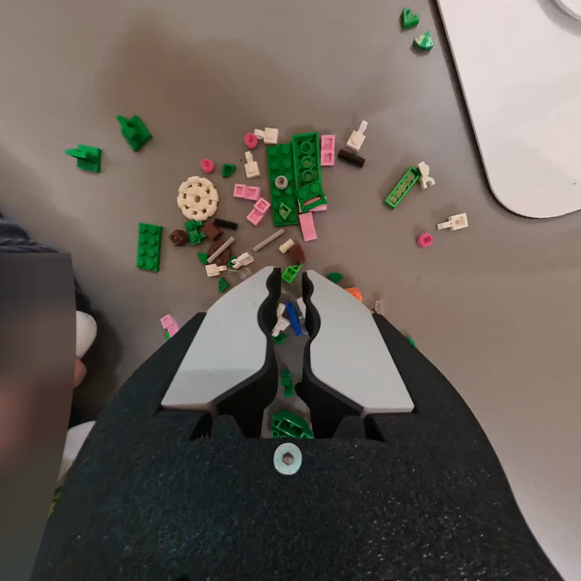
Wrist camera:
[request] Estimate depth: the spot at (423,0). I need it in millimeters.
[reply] 130 millimeters.
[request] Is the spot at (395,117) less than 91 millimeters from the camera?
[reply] No.
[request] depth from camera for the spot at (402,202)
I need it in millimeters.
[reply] Close to 146 millimeters.
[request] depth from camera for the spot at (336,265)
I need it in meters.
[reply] Looks like 0.158 meters.
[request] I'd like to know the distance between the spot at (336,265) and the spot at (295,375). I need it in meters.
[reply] My estimate is 0.082 meters.
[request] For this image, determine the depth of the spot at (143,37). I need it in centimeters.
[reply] About 15.5 centimeters from the camera.
